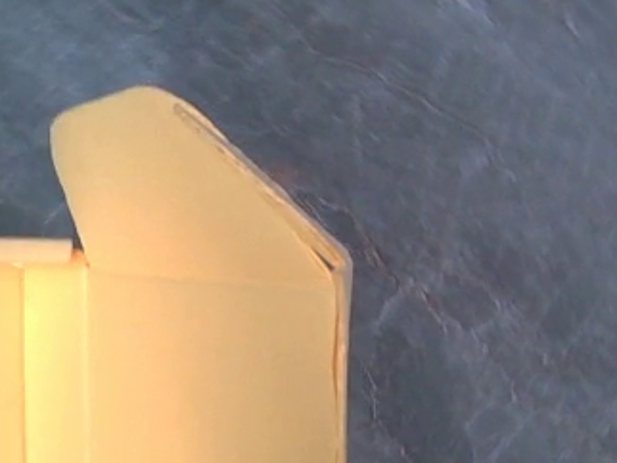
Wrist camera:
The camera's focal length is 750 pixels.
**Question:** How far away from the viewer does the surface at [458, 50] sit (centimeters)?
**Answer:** 29.0 centimeters

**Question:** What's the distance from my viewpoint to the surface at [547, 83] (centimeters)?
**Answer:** 29.9 centimeters

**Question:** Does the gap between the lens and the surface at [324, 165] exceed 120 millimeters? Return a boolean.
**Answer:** true

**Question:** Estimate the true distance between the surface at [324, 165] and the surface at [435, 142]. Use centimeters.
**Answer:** 4.5 centimeters

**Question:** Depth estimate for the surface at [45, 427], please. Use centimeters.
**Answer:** 20.3 centimeters

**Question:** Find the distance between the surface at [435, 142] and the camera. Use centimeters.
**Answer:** 28.3 centimeters

